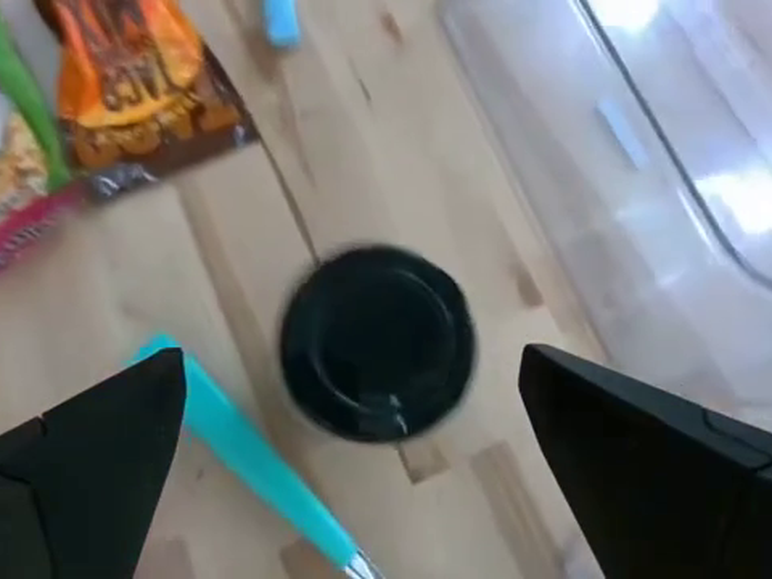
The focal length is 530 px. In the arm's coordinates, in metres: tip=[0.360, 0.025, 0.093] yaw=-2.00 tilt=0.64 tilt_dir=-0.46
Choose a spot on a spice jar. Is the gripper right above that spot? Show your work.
Spice jar: at (378, 341)
Spot straight below the gripper: (365, 378)
Error right in the picture ≈ 0.003 m
Error up in the picture ≈ 0.008 m
Picture right, in the arm's axes = (cos(yaw), sin(yaw)) = (cos(-2.00), sin(-2.00)) = (-0.416, -0.909)
Picture up, in the arm's axes = (-sin(yaw), cos(yaw)) = (0.909, -0.416)
Move = error right × picture right + error up × picture up = 0.003 × (-0.416, -0.909) + 0.008 × (0.909, -0.416) = (0.006, -0.006) m
Target = tip + move = (0.360, 0.025) + (0.006, -0.006) = (0.366, 0.019) m
Distance to move = √(0.006² + (-0.006)²) = 0.008 m
Lined up (within 0.02 m)? 0.008 < 0.02, so yes
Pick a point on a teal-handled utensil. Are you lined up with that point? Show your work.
Teal-handled utensil: at (240, 454)
Spot straight below the gripper: (365, 378)
Error right in the picture ≈ -0.037 m
Error up in the picture ≈ -0.018 m
Picture right, in the arm's axes = (cos(yaw), sin(yaw)) = (cos(-2.00), sin(-2.00)) = (-0.416, -0.909)
Picture up, in the arm's axes = (-sin(yaw), cos(yaw)) = (0.909, -0.416)
Move = error right × picture right + error up × picture up = -0.037 × (-0.416, -0.909) + (-0.018) × (0.909, -0.416) = (-0.001, 0.041) m
Target = tip + move = (0.360, 0.025) + (-0.001, 0.041) = (0.359, 0.066) m
Distance to move = √((-0.001)² + 0.041²) = 0.041 m
Lined up (within 0.02 m)? 0.041 ≥ 0.02, so no
